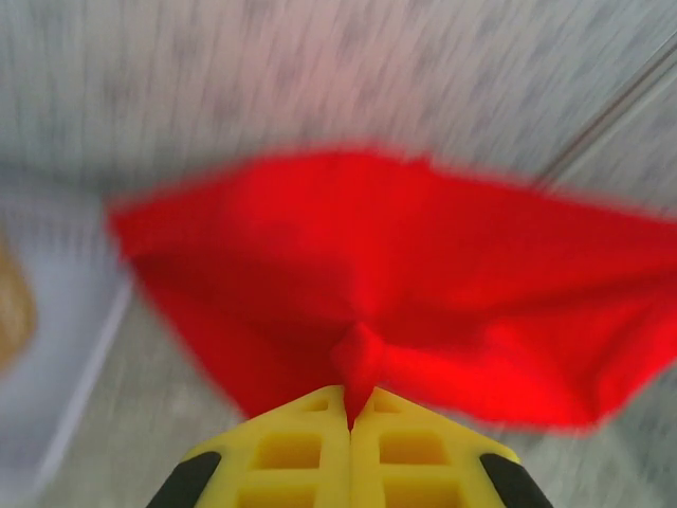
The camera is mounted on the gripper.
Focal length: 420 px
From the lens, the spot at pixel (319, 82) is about 51.3 cm away.
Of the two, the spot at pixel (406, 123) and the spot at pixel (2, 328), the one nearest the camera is the spot at pixel (2, 328).
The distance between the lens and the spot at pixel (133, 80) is 43.5 cm.
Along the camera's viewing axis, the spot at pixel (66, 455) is 36.1 cm out.
